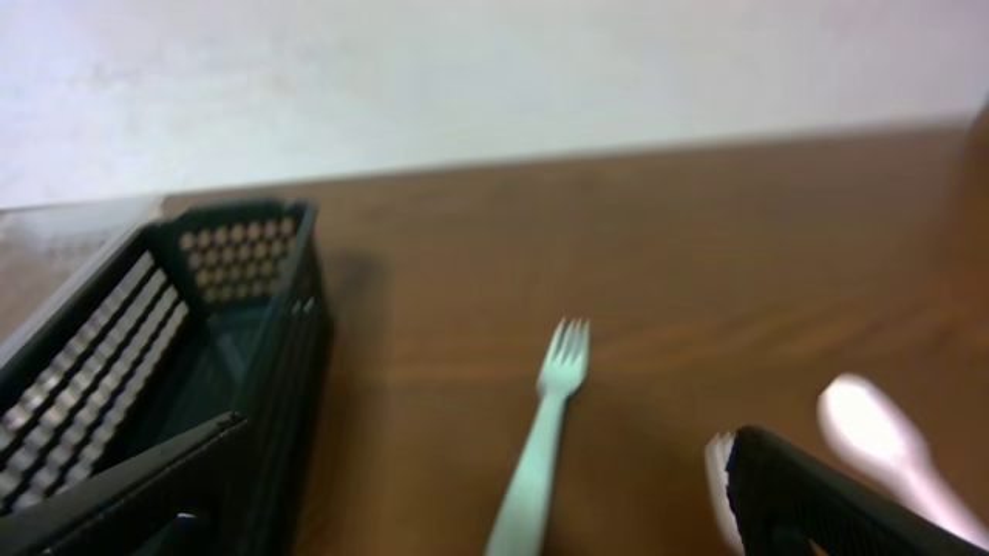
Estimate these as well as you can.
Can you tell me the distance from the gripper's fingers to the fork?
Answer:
about 6.5 inches
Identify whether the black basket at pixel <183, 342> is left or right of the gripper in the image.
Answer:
left
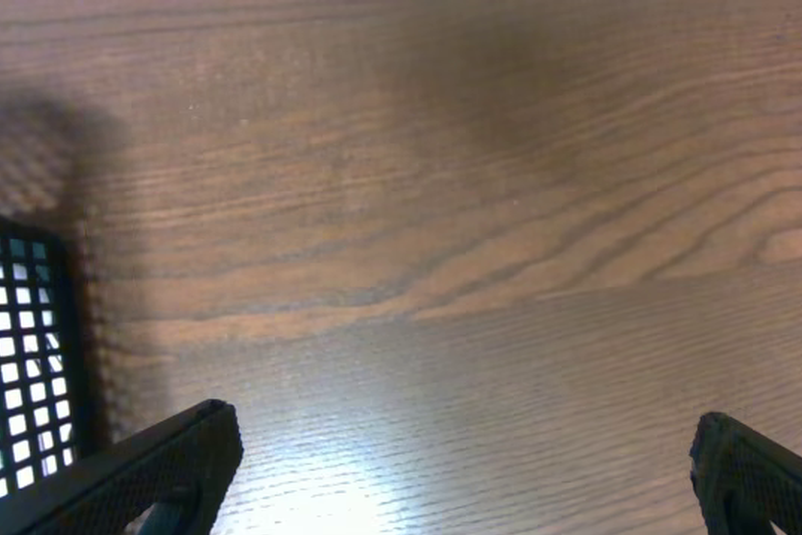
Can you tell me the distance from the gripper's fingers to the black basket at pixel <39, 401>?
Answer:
about 10.3 inches
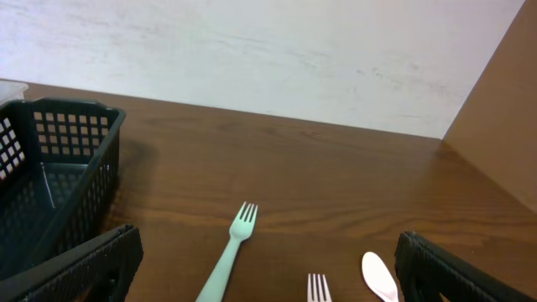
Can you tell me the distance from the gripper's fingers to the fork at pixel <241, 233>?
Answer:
about 9.0 inches
